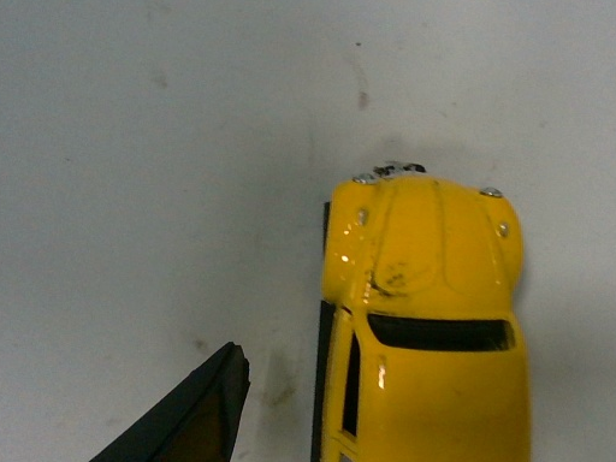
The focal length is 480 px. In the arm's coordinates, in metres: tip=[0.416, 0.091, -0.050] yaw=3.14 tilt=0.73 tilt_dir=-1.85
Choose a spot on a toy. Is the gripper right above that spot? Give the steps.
Toy: pixel (421, 379)
Spot straight below the gripper: (416, 346)
Offset right in the image: about -0.001 m
Offset up in the image: about -0.006 m
Image right, in the arm's axes = (cos(yaw), sin(yaw)) = (cos(3.14), sin(3.14)) = (-1.000, 0.002)
Image up, in the arm's axes = (-sin(yaw), cos(yaw)) = (-0.002, -1.000)
Move = offset right * image right + offset up * image up = -0.001 * (-1.000, 0.002) + (-0.006) * (-0.002, -1.000) = (0.001, 0.006) m
New position = tip + move = (0.416, 0.091) + (0.001, 0.006) = (0.417, 0.097) m
Distance to move = sqrt(0.001^2 + 0.006^2) = 0.006 m
Lined up (within 0.02 m)? 0.006 < 0.02, so yes
